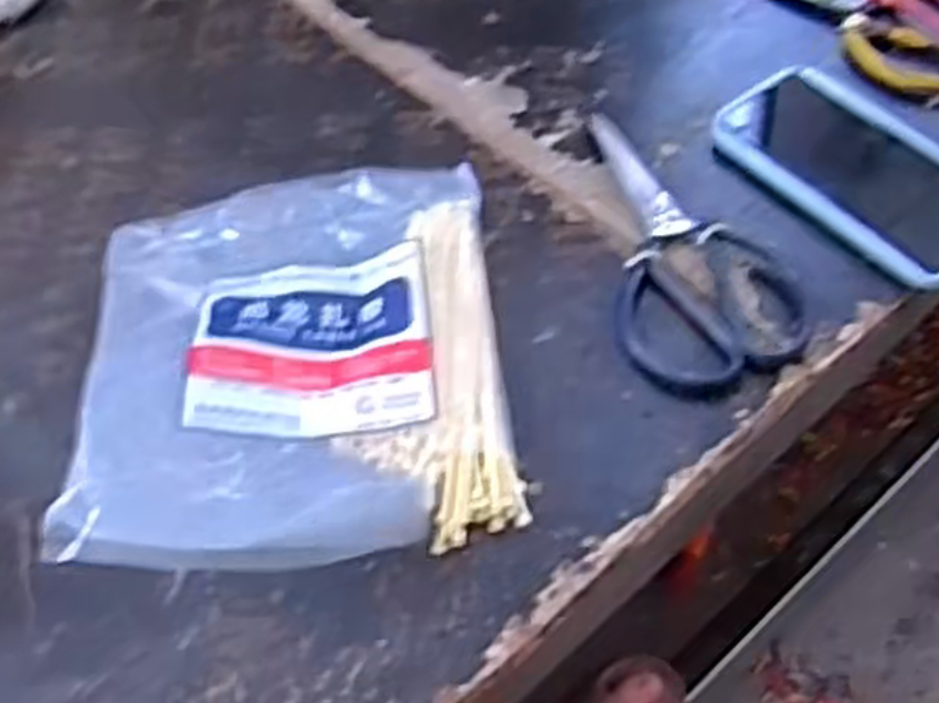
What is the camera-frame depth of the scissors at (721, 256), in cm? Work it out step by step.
Edge pixels: (586, 126), (806, 305)
Real size across the line of sight ≈ 15.3 cm
Apparent size = √((806 − 586)² + (305 − 126)²) = 284 px
Focal length ≈ 1080 px
Depth = focal length × real size ÷ apparent size = 1080 × 15.3 ÷ 284 = 58.2 cm
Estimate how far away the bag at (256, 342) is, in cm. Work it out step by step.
Edge pixels: (42, 517), (530, 514)
Real size across the line of sight ≈ 24.2 cm
Apparent size = √((530 − 42)² + (517 − 514)²) = 488 px
Depth = focal length × real size ÷ apparent size = 1080 × 24.2 ÷ 488 = 53.6 cm
